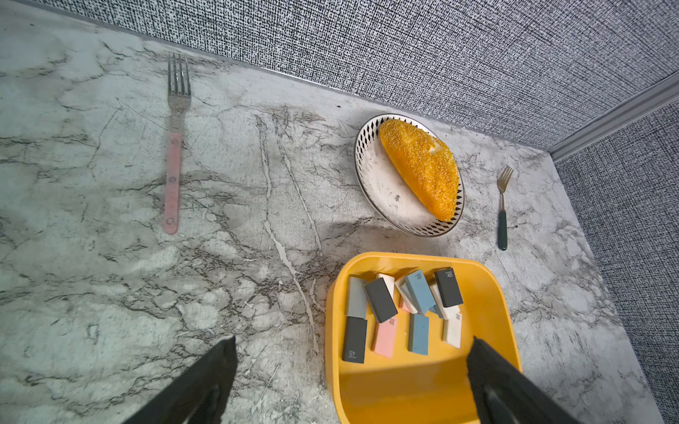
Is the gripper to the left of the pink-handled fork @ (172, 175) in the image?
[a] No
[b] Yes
a
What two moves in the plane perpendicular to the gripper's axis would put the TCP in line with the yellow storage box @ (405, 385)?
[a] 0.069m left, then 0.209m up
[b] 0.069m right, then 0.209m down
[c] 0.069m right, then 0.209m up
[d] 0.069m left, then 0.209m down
b
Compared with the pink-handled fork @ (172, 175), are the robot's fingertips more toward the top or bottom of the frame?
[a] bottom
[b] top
a
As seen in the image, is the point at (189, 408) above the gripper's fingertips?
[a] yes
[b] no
b
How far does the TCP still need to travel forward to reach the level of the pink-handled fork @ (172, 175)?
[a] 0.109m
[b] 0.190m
b
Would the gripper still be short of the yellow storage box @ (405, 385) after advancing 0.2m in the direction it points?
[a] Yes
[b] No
b
